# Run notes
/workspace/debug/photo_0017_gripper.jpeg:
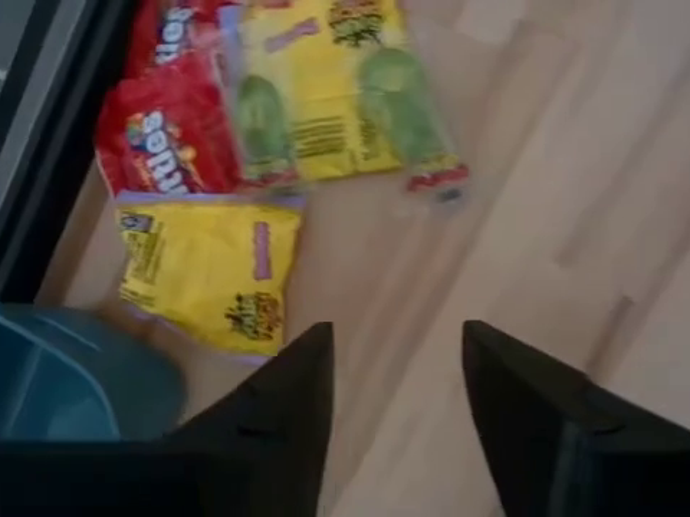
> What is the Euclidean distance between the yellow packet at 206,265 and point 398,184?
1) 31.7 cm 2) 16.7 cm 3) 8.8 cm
3
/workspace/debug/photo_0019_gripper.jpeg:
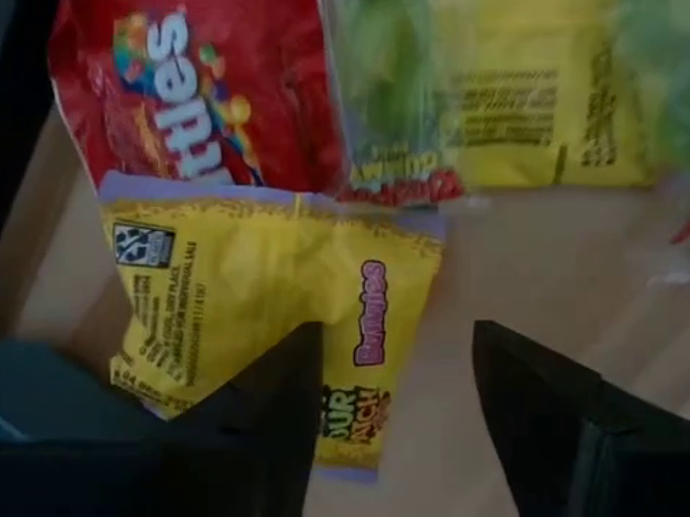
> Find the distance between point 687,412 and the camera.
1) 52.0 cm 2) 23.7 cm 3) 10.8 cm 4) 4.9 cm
3
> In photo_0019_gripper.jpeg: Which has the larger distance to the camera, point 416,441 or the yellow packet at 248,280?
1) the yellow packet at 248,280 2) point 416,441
2
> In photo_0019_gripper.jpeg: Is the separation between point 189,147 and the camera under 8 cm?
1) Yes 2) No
2
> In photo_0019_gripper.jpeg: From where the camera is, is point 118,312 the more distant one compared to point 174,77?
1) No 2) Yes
2
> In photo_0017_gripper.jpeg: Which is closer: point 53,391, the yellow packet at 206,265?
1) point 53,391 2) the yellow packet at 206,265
2
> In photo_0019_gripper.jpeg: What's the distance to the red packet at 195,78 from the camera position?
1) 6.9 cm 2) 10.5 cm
2
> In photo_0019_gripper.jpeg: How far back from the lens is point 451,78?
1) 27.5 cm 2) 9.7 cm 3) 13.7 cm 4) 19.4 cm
2
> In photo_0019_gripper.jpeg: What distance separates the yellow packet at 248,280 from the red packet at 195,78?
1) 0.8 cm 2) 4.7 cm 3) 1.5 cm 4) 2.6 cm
2
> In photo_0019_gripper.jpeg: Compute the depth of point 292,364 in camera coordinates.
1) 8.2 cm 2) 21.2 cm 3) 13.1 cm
1
